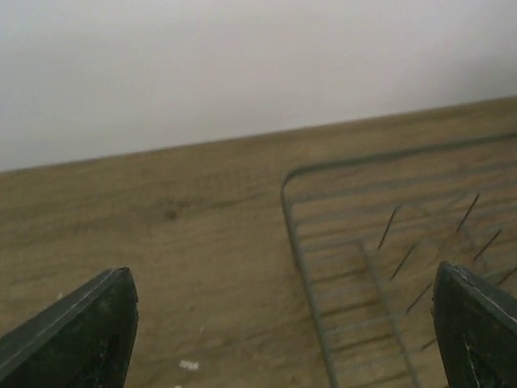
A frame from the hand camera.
Q: how much further forward from the gripper tips to the dish rack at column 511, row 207
A rough figure will do.
A: 298mm.
Q: Is the dish rack to the gripper's left or to its right?
A: Right.
